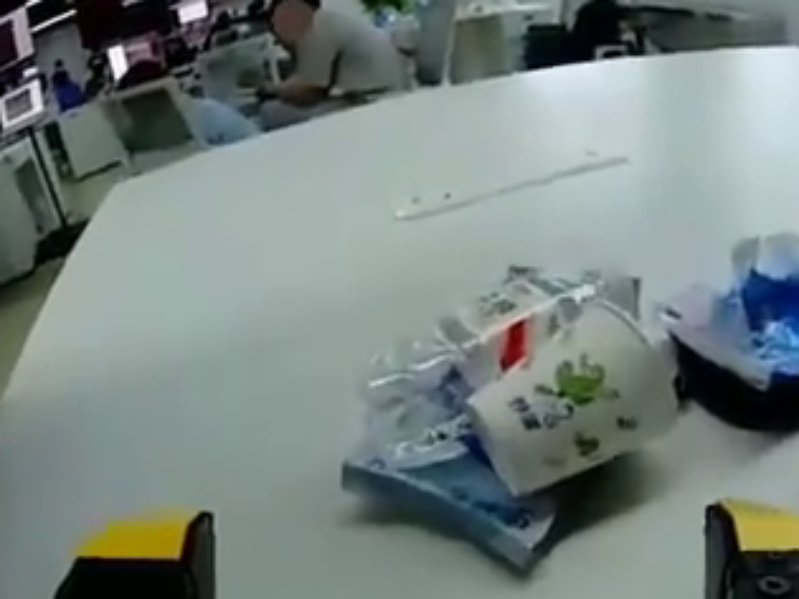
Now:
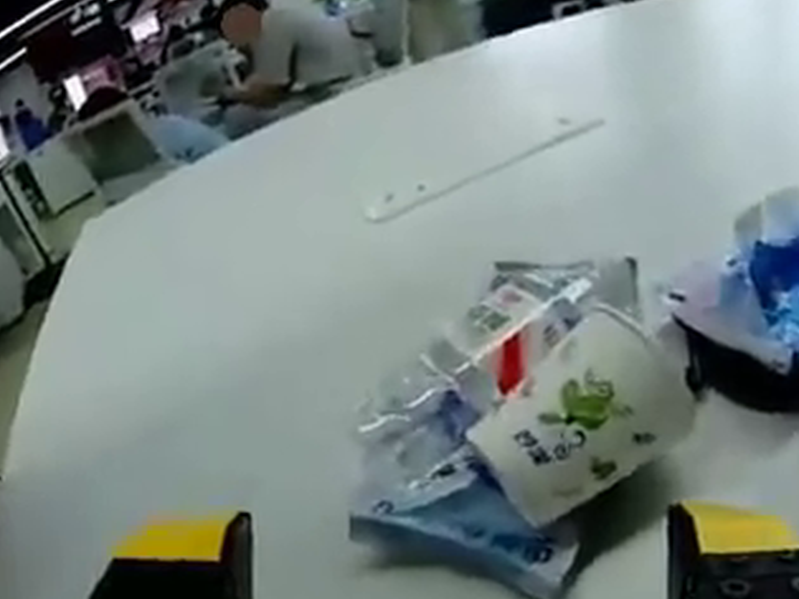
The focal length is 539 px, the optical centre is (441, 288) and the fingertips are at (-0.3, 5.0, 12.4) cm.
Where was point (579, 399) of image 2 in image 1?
[572, 378]
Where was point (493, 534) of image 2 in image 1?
[475, 500]
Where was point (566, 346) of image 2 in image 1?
[566, 334]
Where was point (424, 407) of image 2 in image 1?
[430, 374]
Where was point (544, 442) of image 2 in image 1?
[536, 410]
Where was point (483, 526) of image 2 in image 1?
[467, 492]
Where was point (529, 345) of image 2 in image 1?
[532, 331]
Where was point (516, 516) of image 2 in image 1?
[499, 485]
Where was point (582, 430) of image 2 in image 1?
[571, 404]
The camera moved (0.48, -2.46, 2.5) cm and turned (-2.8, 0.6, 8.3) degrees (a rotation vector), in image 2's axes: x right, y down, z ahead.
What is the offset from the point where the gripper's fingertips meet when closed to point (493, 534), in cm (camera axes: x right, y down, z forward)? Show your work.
Same point in image 1: (475, 500)
Lens distortion: too large to triangulate
Depth by eye ≈ 22.2 cm
Right of the camera ≈ 2.3 cm
Down from the camera ≈ 11.0 cm
From the fingertips = (right, down, depth) - fingertips = (2.3, 11.0, 22.2) - (-0.3, 5.0, 12.4) = (2.6, 6.0, 9.8) cm
Is that point where the fingertips would close? no
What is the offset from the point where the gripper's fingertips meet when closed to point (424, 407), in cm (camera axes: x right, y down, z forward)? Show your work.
Same point in image 1: (430, 374)
Lens distortion: small
Without the rotation = (430, 374) rotated by (2.8, -0.6, -8.3) degrees = (435, 348)
Shift in y = 348 - 407 = -59 px
Pixels from centre = 348 - 288 = 60 px
Depth = (focal length · move down - pixels from centre · move ahead) / shift = (539 · (-2.46) - 60 · 2.5) / (-59) = (-1325.94 - 150) / (-59) = -1475.94 / (-59) = 25.0 cm
Right of the camera = (x - centre x) · depth / focal length = (424 - 441) · 25.0 / 539 = -0.8 cm
Down from the camera = (y - centre y) · depth / focal length = (407 - 288) · 25.0 / 539 = 5.5 cm
From the fingertips = (right, down, depth) - fingertips = (-0.8, 5.5, 25.0) - (-0.3, 5.0, 12.4) = (-0.5, 0.5, 12.6) cm
Is that point where the fingertips would close? no
